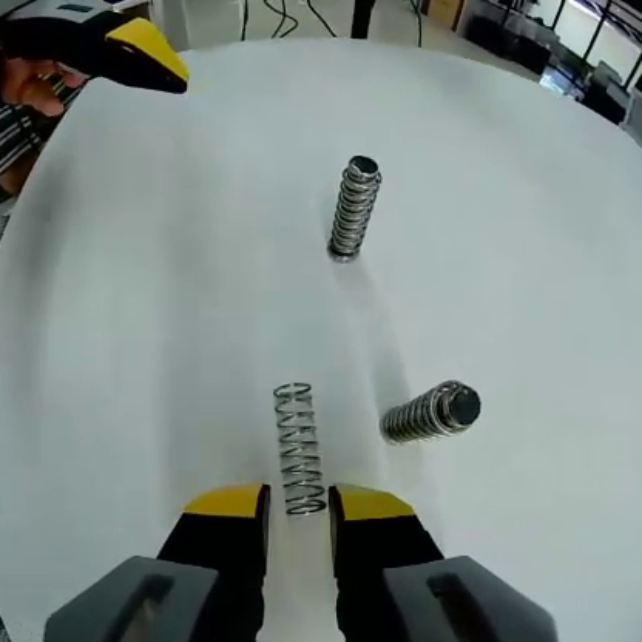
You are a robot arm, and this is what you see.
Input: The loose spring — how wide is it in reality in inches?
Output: 0.6 in
